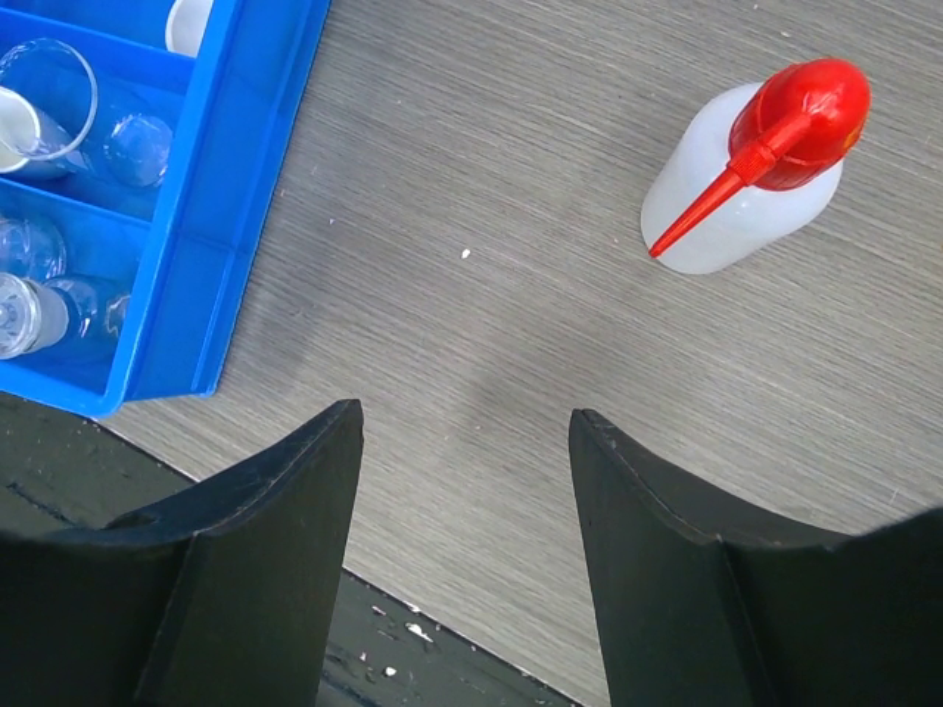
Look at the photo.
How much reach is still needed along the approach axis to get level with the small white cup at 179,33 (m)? 0.255 metres
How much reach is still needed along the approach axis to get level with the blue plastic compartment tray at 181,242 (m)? 0.131 metres
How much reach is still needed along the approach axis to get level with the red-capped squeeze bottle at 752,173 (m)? 0.068 metres
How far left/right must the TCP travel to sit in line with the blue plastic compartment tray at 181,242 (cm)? Left: 13.5 centimetres
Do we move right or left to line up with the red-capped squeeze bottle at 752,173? Right
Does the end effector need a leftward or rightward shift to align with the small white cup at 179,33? Left
